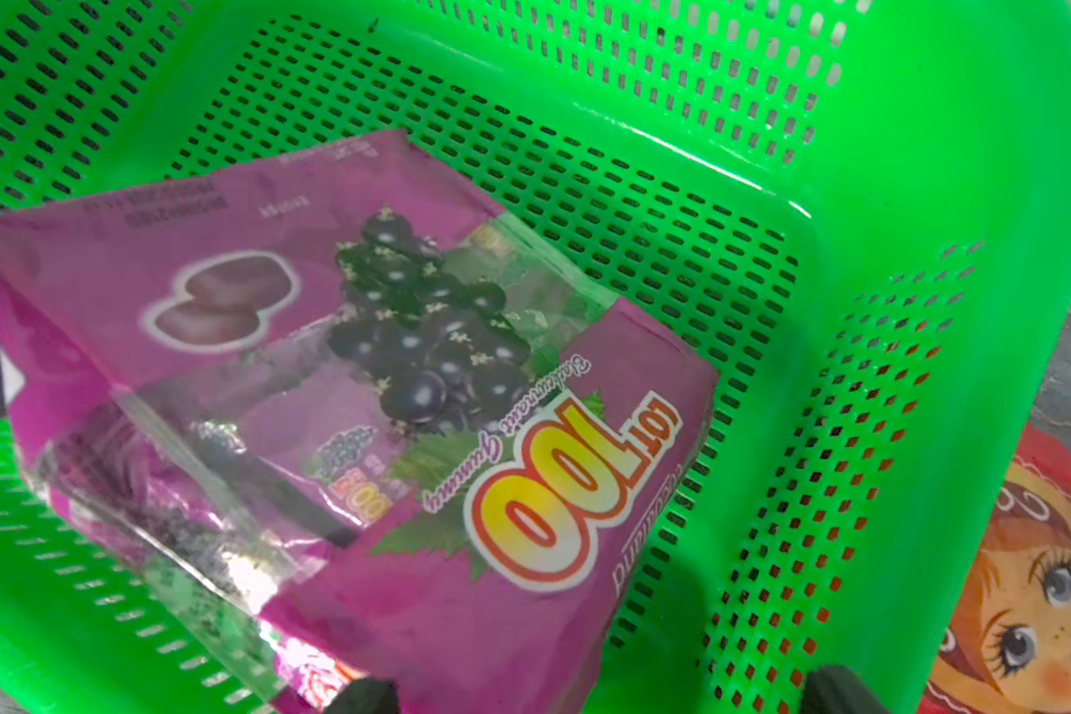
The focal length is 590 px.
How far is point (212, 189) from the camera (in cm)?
16.8
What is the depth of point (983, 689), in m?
0.159
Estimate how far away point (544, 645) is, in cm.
12.8
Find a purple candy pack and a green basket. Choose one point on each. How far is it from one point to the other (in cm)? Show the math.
Purple candy pack: at (334, 400), depth: about 14.3 cm
Green basket: at (777, 94), depth: about 21.1 cm
Gap in the image plane: about 16.4 cm
Depth gap = 21.1 - 14.3 = 6.8 cm
Distance = sqrt(gap in the image plane^2 + depth gap^2) = sqrt(16.4^2 + 6.8^2) = 17.8 cm
